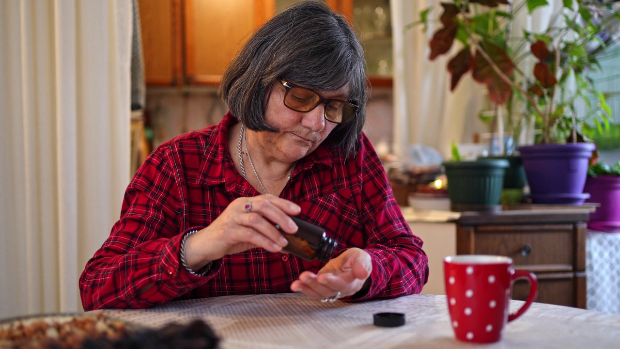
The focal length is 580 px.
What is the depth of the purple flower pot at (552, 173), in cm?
199.6
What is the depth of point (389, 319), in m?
0.78
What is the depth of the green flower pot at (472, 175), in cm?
194.4
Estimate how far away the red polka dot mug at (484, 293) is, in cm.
67.7
